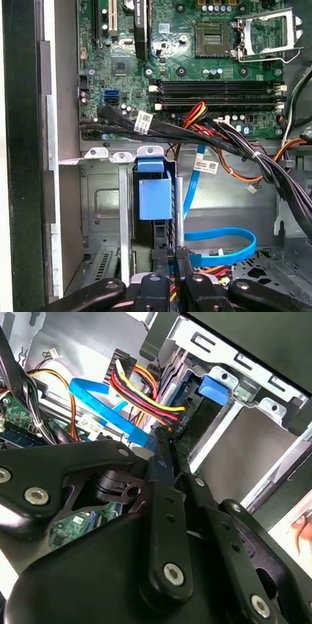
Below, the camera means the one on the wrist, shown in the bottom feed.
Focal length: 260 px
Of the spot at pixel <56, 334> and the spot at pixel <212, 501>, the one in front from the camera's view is the spot at pixel <212, 501>.
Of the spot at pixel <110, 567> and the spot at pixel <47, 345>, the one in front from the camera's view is the spot at pixel <110, 567>.
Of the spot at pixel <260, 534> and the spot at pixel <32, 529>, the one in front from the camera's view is the spot at pixel <32, 529>.
